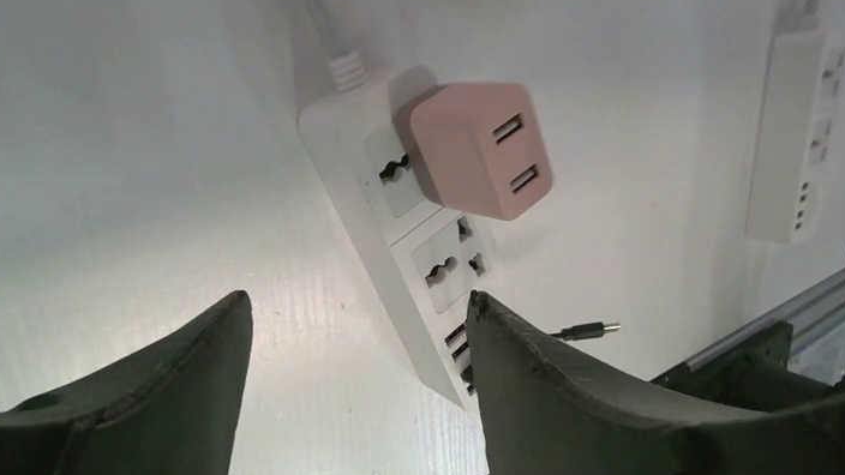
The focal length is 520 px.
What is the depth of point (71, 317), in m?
0.174
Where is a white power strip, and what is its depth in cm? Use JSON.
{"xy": [808, 61], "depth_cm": 36.7}
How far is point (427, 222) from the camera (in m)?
0.207
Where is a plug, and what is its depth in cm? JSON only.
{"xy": [468, 131], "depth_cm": 15.4}
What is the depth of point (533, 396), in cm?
9.1
